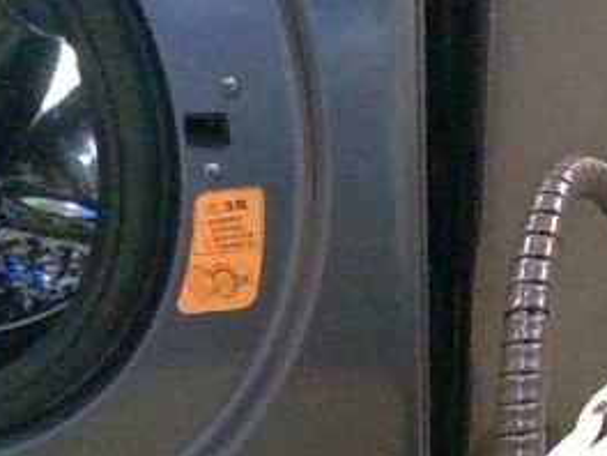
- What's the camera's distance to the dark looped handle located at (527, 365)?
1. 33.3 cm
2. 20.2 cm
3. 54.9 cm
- 2
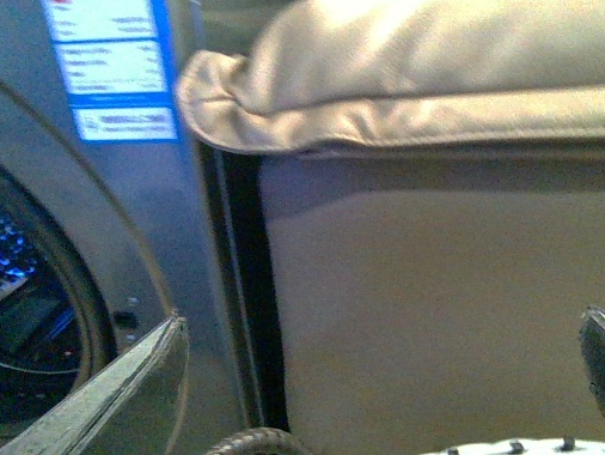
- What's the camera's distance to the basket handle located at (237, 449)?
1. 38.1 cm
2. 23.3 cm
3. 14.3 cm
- 2
